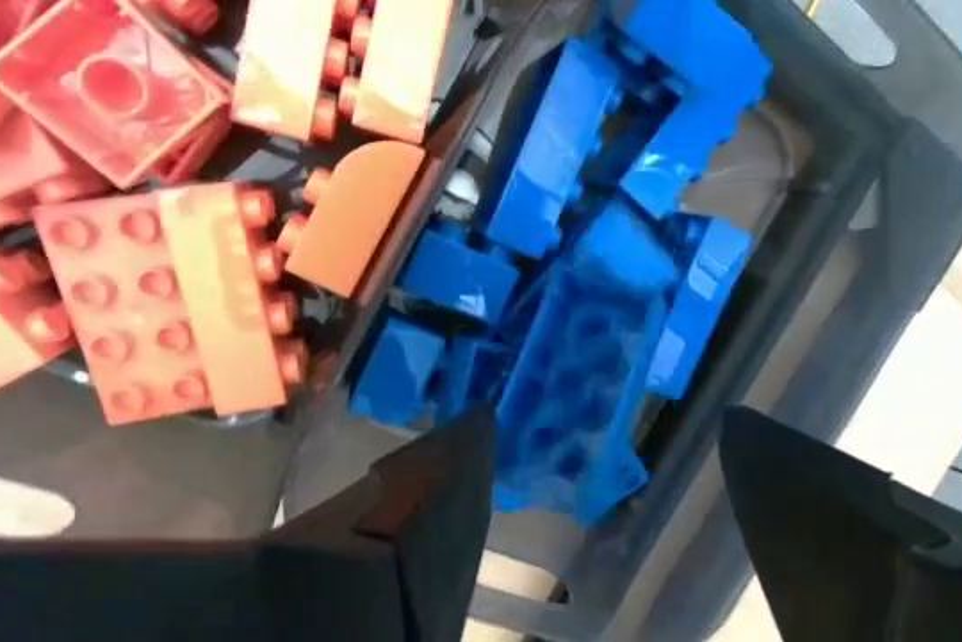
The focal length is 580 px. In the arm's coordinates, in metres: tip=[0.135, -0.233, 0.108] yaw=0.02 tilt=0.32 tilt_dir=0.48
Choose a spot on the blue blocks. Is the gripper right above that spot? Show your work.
Blue blocks: pixel (578, 339)
Where the gripper would land: (534, 334)
Gap right in the image ≈ 0.015 m
Gap up in the image ≈ -0.003 m
Image right, in the arm's axes = (cos(yaw), sin(yaw)) = (cos(0.02), sin(0.02)) = (1.000, 0.020)
Image up, in the arm's axes = (-sin(yaw), cos(yaw)) = (-0.020, 1.000)
Move = gap right × image right + gap up × image up = 0.015 × (1.000, 0.020) + (-0.003) × (-0.020, 1.000) = (0.015, -0.003) m
Target = tip + move = (0.135, -0.233) + (0.015, -0.003) = (0.150, -0.236) m
Length of the move = √(0.015² + (-0.003)²) = 0.015 m
Lined up (within 0.02 m)? 0.015 < 0.02, so yes
